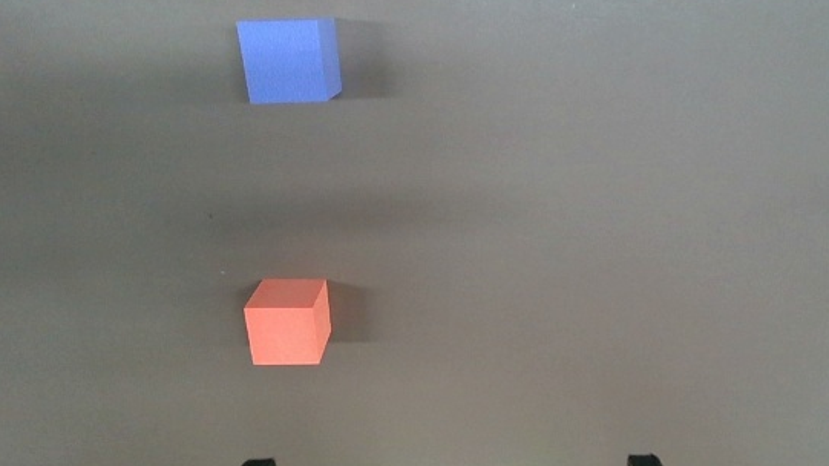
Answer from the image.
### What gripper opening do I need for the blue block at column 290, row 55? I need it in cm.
6.9cm

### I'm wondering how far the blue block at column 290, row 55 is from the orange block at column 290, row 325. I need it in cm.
23.4cm

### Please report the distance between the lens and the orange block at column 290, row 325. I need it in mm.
533mm

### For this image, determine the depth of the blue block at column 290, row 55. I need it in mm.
442mm

